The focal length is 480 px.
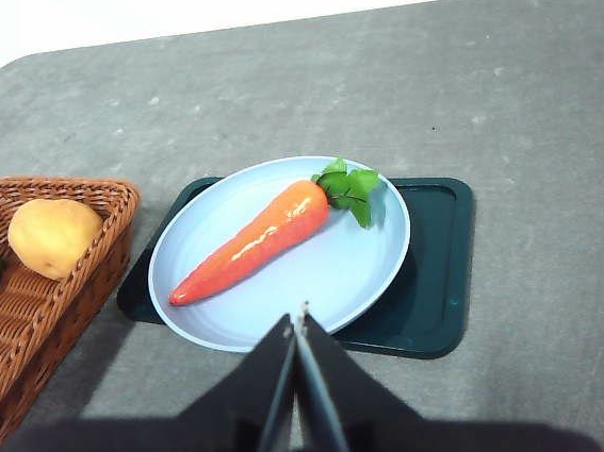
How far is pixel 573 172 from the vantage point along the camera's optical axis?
1.241 ft

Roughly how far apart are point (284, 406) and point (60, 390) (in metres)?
0.307

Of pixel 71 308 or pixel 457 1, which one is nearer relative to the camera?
pixel 71 308

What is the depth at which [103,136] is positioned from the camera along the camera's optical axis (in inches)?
23.83

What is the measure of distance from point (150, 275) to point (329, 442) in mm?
296

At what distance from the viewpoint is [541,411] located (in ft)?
0.862

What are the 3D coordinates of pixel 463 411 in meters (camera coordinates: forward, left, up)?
(0.272, -0.091, -0.105)

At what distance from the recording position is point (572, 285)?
1.020ft

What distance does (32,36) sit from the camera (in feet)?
2.858

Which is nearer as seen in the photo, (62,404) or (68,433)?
(68,433)

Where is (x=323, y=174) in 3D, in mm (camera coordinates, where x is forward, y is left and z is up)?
(369, -16, 39)

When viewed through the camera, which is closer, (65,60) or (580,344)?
(580,344)

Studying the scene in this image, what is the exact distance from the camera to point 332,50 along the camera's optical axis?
62.4 cm

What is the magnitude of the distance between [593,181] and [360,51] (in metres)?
0.334

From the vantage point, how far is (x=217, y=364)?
1.085 feet

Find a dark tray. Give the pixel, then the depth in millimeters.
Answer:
[437, 288], 326 millimeters

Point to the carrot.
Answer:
(254, 243)

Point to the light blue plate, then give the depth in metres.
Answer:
[368,272], 0.344 metres

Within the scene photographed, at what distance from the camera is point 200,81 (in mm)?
651

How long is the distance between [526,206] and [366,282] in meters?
0.138
